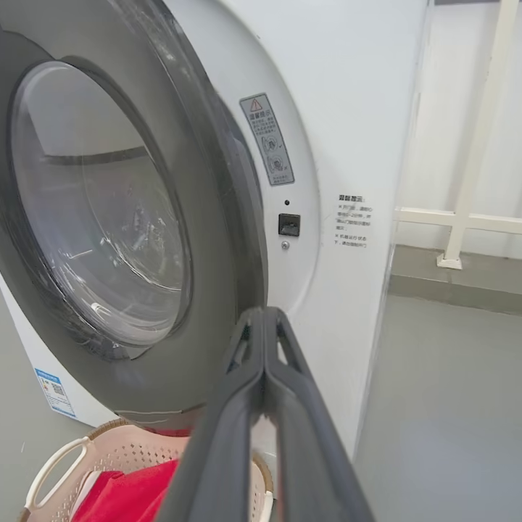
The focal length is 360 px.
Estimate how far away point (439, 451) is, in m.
0.67
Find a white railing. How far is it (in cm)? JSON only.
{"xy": [478, 130], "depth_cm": 100.9}
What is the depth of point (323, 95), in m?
0.28
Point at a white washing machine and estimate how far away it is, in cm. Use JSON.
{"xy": [362, 94], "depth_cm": 27.2}
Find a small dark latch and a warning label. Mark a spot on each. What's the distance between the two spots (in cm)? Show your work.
Small dark latch: at (289, 225), depth: about 36.2 cm
Warning label: at (267, 138), depth: about 33.4 cm
Gap in the image plane: about 8.0 cm
Depth gap = 36.2 - 33.4 = 2.8 cm
Total distance = sqrt(gap in the image plane^2 + depth gap^2) = sqrt(8.0^2 + 2.8^2) = 8.5 cm
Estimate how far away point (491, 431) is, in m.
0.70
